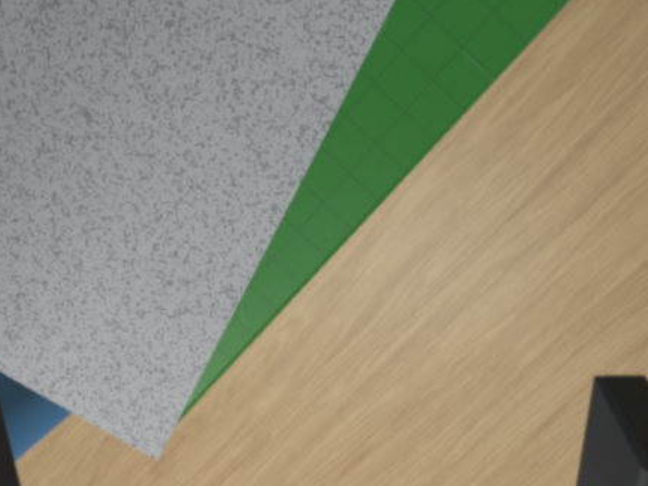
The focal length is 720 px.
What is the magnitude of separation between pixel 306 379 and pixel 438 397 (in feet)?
0.816

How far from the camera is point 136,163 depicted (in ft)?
1.078

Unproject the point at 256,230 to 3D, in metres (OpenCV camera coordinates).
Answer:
(-0.030, -0.006, 0.325)

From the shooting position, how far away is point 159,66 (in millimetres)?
316

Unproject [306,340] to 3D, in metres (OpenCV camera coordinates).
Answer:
(-0.032, 0.182, 1.338)

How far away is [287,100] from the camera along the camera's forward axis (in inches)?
12.15

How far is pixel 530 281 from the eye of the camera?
1229mm

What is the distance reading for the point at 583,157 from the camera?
116.6 centimetres

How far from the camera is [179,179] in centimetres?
32.6

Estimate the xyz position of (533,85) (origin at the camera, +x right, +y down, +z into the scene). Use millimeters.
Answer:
(339, -254, 1157)

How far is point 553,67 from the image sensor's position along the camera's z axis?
114.5 centimetres

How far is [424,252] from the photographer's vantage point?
125.5 centimetres

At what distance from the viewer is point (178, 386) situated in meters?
0.351

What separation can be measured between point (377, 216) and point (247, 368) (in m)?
0.392
